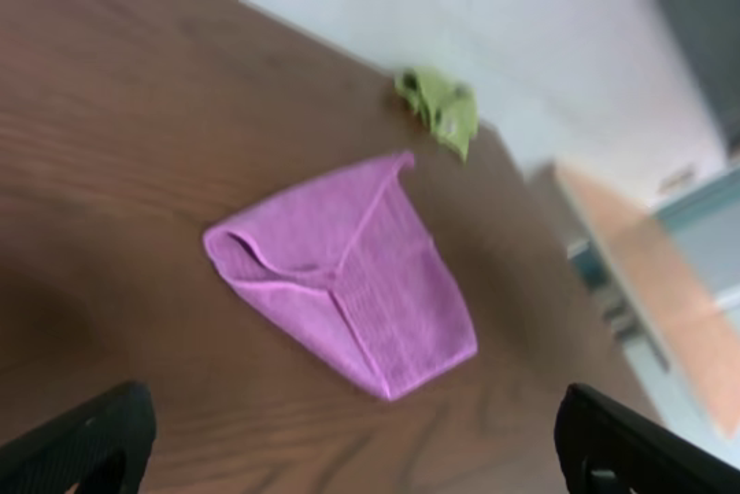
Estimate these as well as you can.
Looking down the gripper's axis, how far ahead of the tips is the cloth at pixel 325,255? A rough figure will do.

30 centimetres.

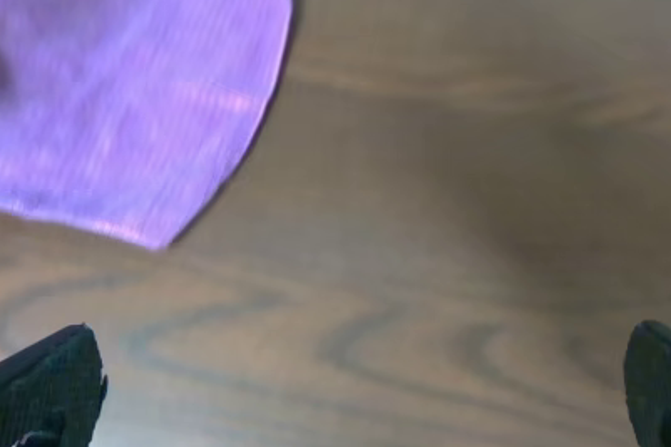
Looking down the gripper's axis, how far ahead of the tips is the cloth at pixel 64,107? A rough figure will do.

35 centimetres.

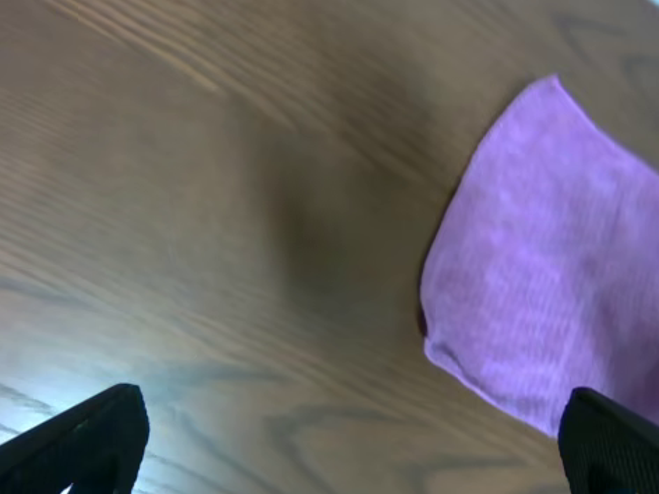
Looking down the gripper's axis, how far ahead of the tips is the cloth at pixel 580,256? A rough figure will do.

31 centimetres.

